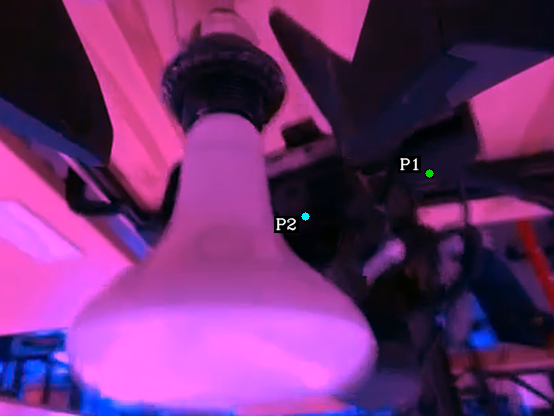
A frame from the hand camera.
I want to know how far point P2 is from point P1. The estimated distance from point P1 to point P2 is 6.6 cm.
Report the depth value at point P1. The camera is separated from point P1 by 21.3 cm.
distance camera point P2 Point P2 appears at a camera distance of 23.8 cm.
